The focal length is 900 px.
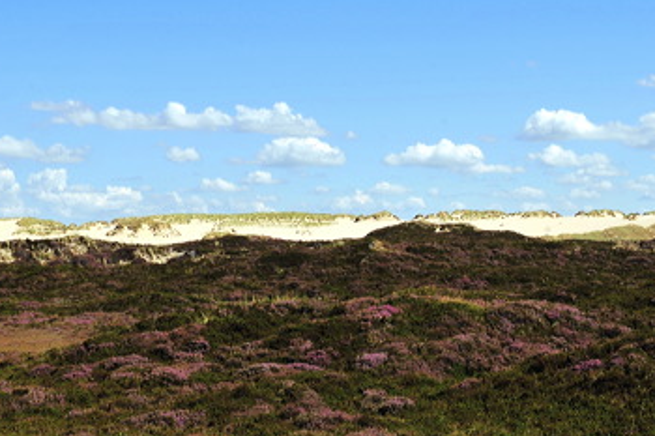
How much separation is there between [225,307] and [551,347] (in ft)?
57.6

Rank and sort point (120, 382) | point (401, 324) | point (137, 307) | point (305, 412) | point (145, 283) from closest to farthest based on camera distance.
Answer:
point (305, 412)
point (120, 382)
point (401, 324)
point (137, 307)
point (145, 283)

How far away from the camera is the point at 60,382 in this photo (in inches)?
1416

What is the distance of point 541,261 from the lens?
2965 inches

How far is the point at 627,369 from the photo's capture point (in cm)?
3156

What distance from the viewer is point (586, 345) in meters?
37.5

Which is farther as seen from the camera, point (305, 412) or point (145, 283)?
point (145, 283)

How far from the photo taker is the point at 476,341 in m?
39.6

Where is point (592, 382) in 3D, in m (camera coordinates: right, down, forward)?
(9.28, 5.78, 30.97)

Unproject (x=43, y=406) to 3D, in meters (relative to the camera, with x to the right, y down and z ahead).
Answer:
(-9.87, 6.62, 32.20)

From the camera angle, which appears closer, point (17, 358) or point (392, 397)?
point (392, 397)

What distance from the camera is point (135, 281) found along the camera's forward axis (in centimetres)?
7378

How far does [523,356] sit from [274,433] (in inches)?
575

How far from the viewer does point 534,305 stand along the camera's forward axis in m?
46.3

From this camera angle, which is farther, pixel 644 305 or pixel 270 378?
pixel 644 305

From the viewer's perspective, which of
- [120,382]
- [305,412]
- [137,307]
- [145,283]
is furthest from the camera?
[145,283]

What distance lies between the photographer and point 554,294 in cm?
5482

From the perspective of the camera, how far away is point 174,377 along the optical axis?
35760 millimetres

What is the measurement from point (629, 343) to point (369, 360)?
10.4 metres

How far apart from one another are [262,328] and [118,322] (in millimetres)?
13417

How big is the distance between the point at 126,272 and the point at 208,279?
11.2 metres

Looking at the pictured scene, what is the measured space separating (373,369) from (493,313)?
10598 millimetres

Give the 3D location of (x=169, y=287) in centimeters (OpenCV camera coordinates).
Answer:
(-1189, 527, 6894)
